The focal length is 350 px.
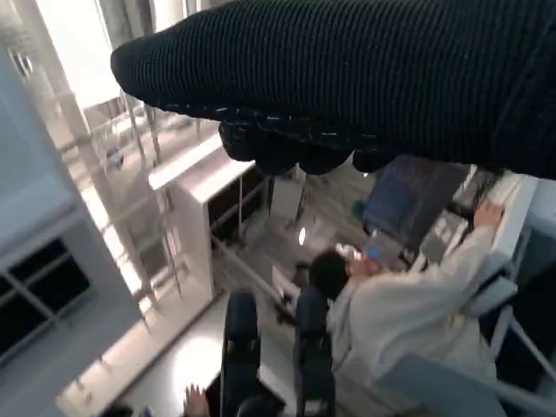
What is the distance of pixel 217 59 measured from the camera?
71 mm

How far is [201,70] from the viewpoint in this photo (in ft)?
0.24

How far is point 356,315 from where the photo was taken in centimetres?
101.5

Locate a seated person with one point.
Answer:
(409, 305)

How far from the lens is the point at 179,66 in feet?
0.25

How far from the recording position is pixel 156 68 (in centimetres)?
7.8
